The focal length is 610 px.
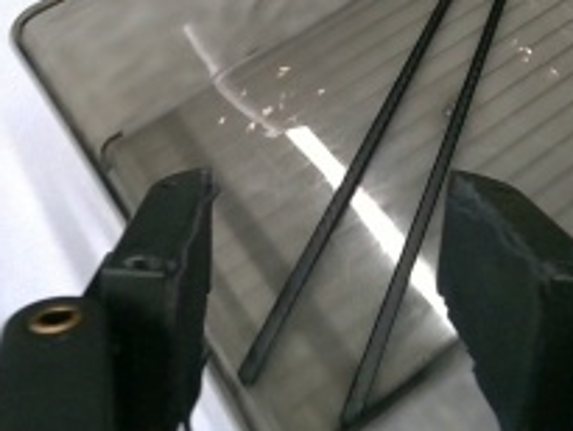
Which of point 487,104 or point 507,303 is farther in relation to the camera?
point 487,104

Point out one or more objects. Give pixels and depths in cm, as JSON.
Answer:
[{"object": "chopsticks", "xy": [375, 135], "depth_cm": 24.2}]

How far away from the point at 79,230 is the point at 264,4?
118 mm

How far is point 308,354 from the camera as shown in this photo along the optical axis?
210mm

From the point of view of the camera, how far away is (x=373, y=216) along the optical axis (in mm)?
229

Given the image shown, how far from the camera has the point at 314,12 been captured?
0.27 m

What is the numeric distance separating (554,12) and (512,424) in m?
0.23

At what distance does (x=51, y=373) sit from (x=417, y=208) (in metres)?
0.18

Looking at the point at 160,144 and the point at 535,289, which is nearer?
the point at 535,289

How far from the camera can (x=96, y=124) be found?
23.9 cm

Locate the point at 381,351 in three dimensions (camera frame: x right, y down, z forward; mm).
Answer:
(32, 45, 208)

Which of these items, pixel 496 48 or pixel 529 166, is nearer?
pixel 529 166

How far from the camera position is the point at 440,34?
0.26m

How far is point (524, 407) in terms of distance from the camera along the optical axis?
78 mm

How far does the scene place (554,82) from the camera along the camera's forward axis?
0.25 metres

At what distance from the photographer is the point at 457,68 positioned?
0.832 ft

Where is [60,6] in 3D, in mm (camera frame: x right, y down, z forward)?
(-72, -66, 186)

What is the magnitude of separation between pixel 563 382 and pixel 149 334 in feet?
0.17
